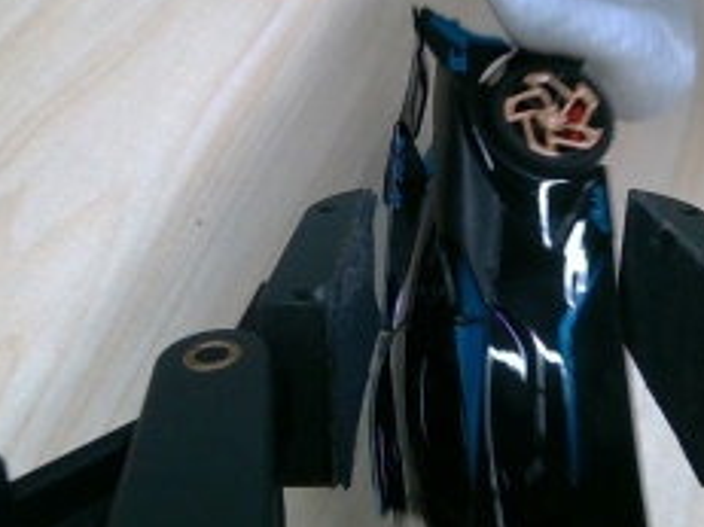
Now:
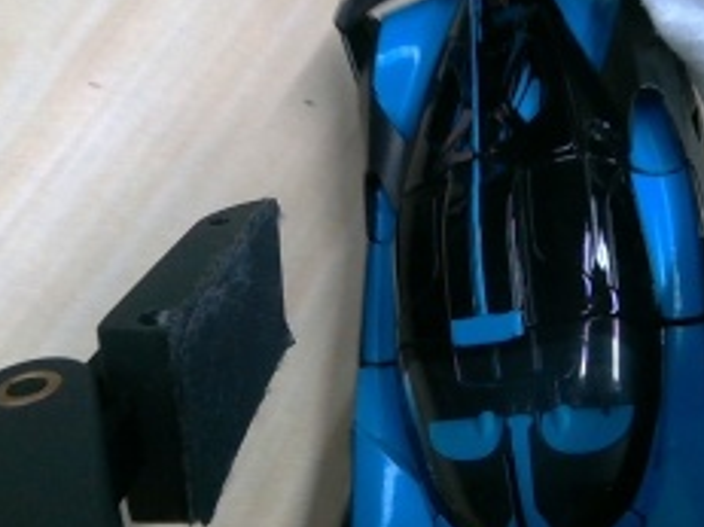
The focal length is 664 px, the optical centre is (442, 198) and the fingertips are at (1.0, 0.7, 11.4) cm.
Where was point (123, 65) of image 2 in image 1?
[225, 199]
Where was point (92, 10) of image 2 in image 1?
[193, 145]
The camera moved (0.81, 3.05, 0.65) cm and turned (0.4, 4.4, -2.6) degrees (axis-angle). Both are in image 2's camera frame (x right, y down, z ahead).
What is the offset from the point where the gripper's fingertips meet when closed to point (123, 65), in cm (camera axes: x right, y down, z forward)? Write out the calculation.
In image 1: (225, 199)
Lens distortion: small
Without the rotation = (225, 199) rotated by (-0.4, -4.4, 2.6) degrees = (167, 192)
Parallax in y = 192 - 65 = 127 px
Pixels from centre = 192 - 198 = -6 px
Depth = (focal length * move down - pixels from centre * move ahead) / parallax = (664 * 3.05 - (-6) * 0.65) / 127 = (2025.2 - (-3.9)) / 127 = 2029.1 / 127 = 16.0 cm
Right of the camera = (x - centre x) * depth / focal length = (123 - 442) * 16.0 / 664 = -7.7 cm
Down from the camera = (y - centre y) * depth / focal length = (65 - 198) * 16.0 / 664 = -3.2 cm
Offset = (right, down, depth) - fingertips = (-7.7, -3.2, 16.0) - (1.0, 0.7, 11.4) = (-8.7, -3.9, 4.6) cm
Would closing now pinch that exact spot? no
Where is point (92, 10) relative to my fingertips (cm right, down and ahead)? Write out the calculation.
In image 1: (193, 145)
Lens distortion: small
Without the rotation = (193, 145) rotated by (-0.4, -4.4, 2.6) degrees = (136, 135)
Parallax in y = 135 - 10 = 125 px
Pixels from centre = 135 - 198 = -63 px
Depth = (focal length * move down - pixels from centre * move ahead) / parallax = (664 * 3.05 - (-63) * 0.65) / 125 = (2025.2 - (-40.95)) / 125 = 2066.15 / 125 = 16.5 cm
Right of the camera = (x - centre x) * depth / focal length = (92 - 442) * 16.5 / 664 = -8.7 cm
Down from the camera = (y - centre y) * depth / focal length = (10 - 198) * 16.5 / 664 = -4.7 cm
Offset = (right, down, depth) - fingertips = (-8.7, -4.7, 16.5) - (1.0, 0.7, 11.4) = (-9.7, -5.4, 5.1) cm
Would closing now pinch that exact spot? no
